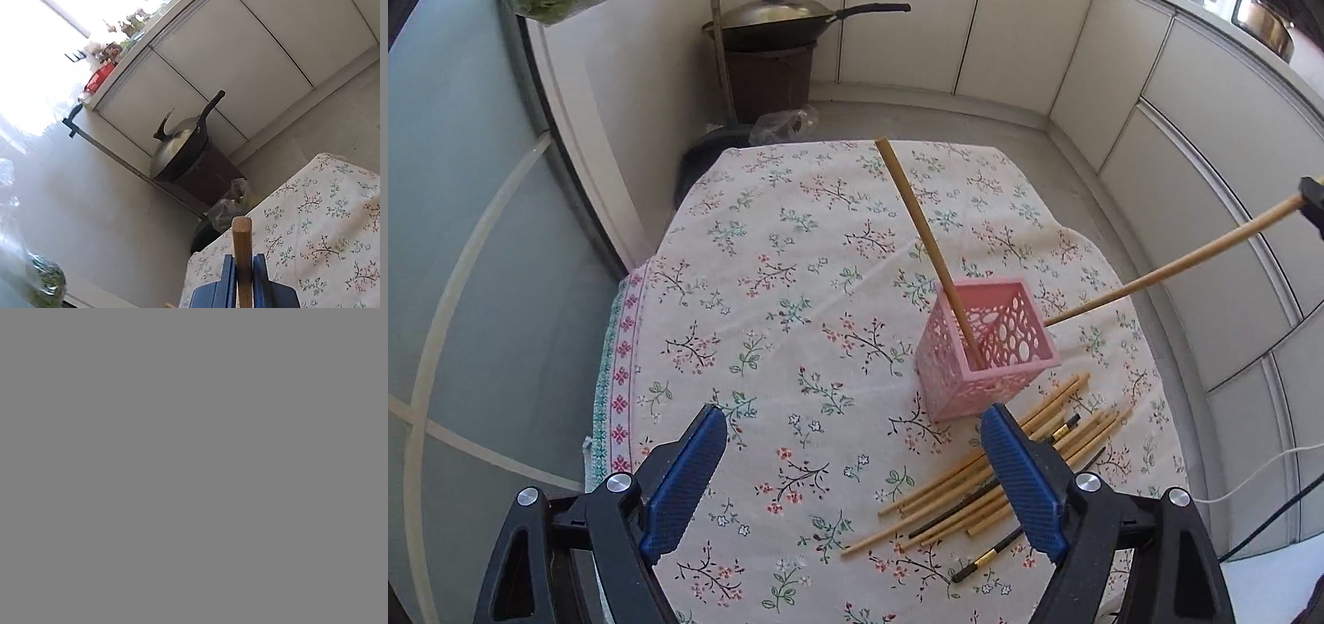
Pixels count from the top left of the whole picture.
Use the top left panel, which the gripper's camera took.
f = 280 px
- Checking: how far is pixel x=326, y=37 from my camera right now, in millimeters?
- Pixel x=326, y=37 sits about 1044 millimeters away.
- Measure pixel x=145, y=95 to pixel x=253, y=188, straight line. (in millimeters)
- They're about 646 millimeters apart.
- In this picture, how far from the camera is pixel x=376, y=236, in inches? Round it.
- Its depth is about 13 inches.
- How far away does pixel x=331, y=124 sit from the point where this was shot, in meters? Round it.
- 1.06 meters or so.
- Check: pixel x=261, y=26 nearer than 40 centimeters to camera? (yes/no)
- no
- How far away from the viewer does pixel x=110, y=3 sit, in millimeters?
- Close to 1603 millimeters.
